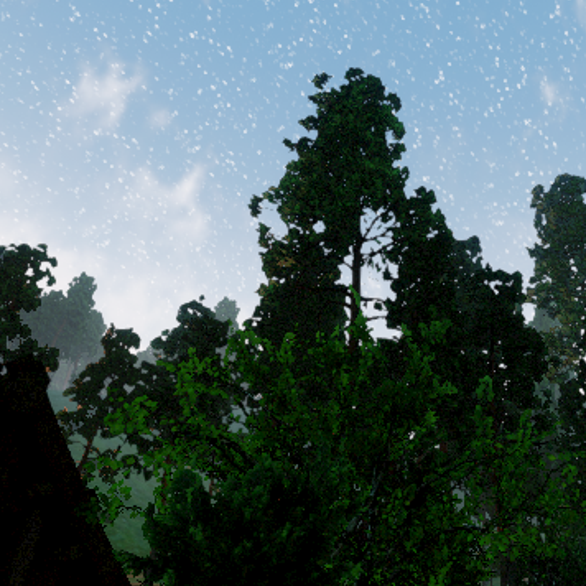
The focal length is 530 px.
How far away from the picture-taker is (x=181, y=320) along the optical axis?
7039 centimetres

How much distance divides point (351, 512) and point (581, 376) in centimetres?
4187

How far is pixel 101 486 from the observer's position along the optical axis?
288 feet

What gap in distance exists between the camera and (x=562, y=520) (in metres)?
8.66

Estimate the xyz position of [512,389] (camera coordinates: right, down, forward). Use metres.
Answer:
(17.76, 7.69, 40.45)

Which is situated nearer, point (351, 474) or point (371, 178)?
point (351, 474)

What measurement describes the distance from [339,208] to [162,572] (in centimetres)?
4162

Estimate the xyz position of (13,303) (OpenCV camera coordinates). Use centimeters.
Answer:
(-2907, 82, 6259)

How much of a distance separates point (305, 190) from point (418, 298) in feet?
46.3

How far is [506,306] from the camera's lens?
44614 mm

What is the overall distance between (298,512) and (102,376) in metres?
61.9

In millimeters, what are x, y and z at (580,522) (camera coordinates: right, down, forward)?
(28711, 22796, 49953)

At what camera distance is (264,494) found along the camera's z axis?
3062 millimetres

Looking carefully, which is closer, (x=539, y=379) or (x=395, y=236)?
(x=539, y=379)

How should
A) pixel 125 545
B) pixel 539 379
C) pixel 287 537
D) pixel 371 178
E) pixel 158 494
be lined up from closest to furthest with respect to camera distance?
pixel 287 537
pixel 158 494
pixel 539 379
pixel 371 178
pixel 125 545

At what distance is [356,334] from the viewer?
407 inches

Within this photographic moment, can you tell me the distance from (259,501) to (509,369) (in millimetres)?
43962

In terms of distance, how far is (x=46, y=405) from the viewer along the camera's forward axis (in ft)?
28.6

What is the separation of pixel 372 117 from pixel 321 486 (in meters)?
51.9

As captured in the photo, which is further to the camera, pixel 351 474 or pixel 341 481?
pixel 351 474

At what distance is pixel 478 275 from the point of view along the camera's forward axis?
4660 cm

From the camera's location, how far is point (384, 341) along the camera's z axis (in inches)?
1682

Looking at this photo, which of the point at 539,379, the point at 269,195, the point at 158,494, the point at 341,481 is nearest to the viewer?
the point at 341,481
